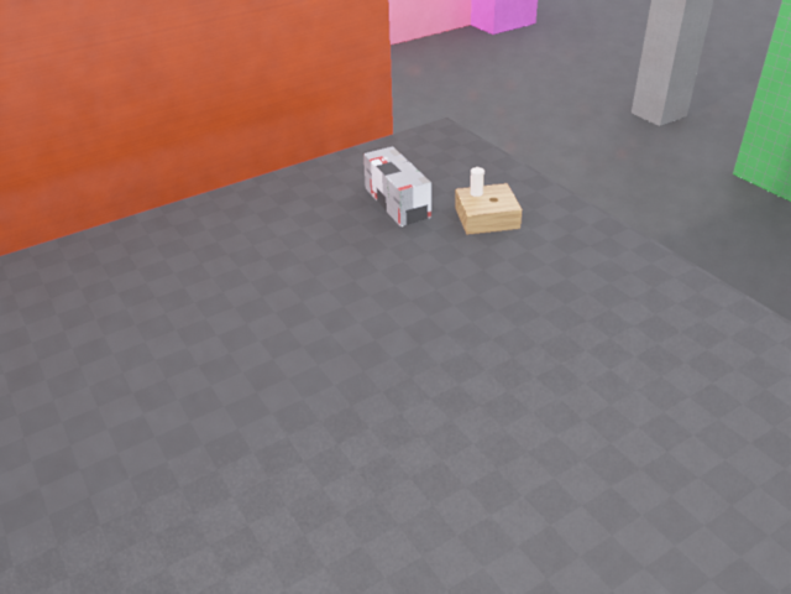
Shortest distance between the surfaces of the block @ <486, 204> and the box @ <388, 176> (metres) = 0.04
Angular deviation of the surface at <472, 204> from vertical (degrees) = 90
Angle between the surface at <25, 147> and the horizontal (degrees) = 90
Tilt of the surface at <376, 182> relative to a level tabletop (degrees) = 90
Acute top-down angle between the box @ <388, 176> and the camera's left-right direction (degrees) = 64
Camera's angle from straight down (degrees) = 52
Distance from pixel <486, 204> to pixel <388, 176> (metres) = 0.14
